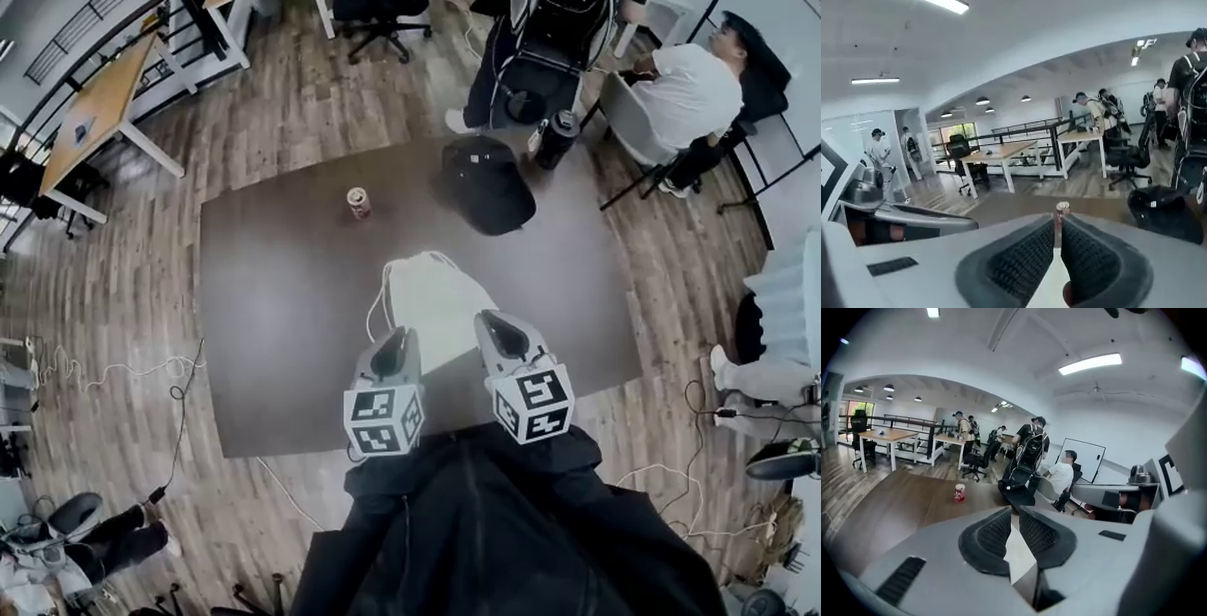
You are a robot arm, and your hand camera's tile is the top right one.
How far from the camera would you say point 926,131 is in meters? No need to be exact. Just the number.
5.2

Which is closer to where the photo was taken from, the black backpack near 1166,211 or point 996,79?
black backpack near 1166,211

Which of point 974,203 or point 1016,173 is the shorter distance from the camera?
point 974,203

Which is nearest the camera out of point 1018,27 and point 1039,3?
point 1039,3

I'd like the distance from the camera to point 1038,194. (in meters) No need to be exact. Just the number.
2.5

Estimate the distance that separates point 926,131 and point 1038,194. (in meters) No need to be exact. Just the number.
4.5

